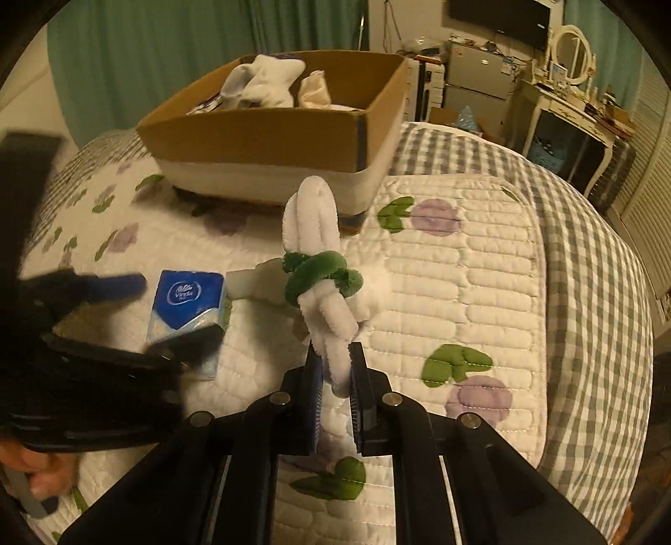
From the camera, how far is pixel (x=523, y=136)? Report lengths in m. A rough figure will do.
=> about 1.23 meters
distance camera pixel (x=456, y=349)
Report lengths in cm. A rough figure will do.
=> about 15 centimeters
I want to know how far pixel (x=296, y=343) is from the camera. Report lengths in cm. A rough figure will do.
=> about 17 centimeters
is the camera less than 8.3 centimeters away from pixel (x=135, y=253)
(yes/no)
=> no
